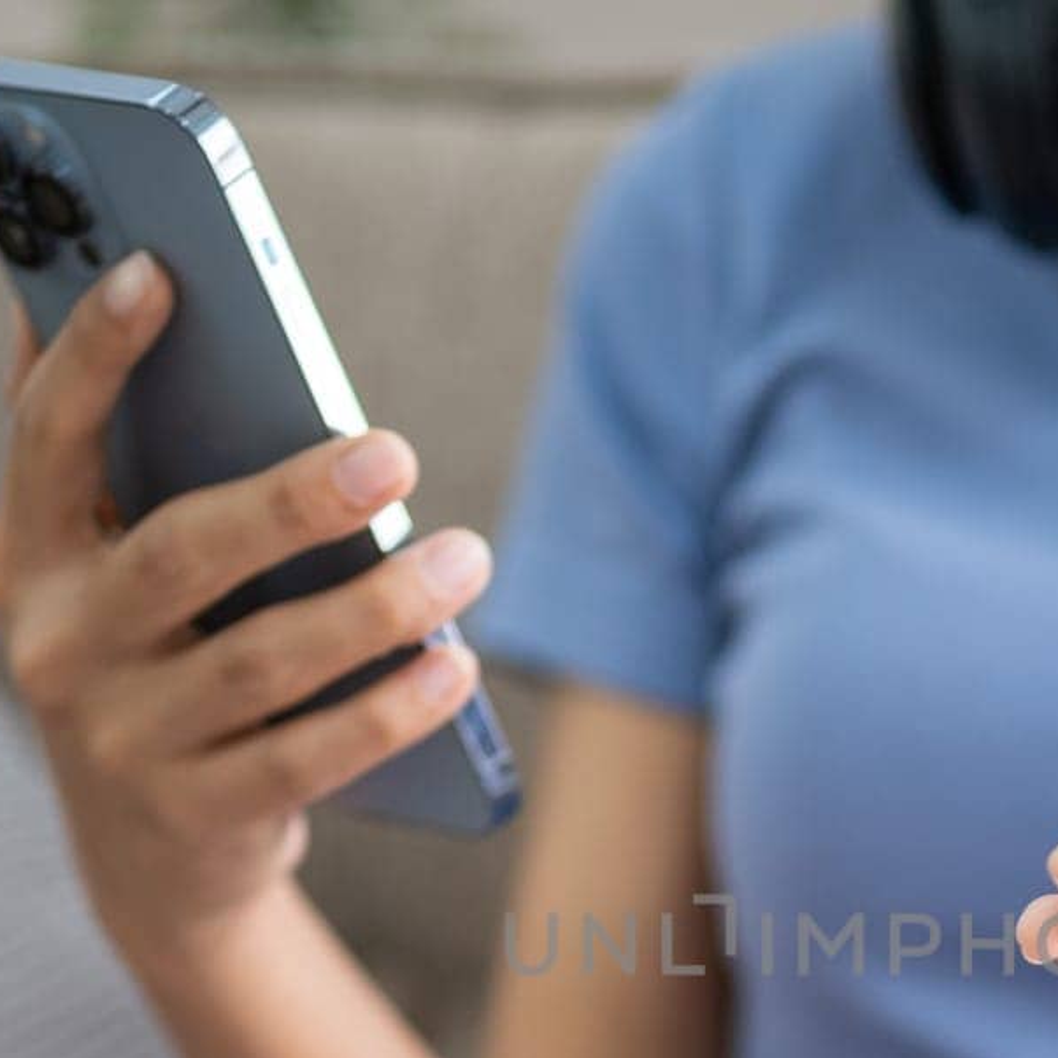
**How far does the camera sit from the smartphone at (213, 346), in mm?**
717 mm

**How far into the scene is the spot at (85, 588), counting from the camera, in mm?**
754 mm

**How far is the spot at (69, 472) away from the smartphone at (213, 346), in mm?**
51 mm

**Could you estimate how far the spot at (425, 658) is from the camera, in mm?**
741 mm

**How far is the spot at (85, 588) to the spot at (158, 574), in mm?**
26 mm

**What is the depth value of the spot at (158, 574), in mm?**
735 mm

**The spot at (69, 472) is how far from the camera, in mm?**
751 mm

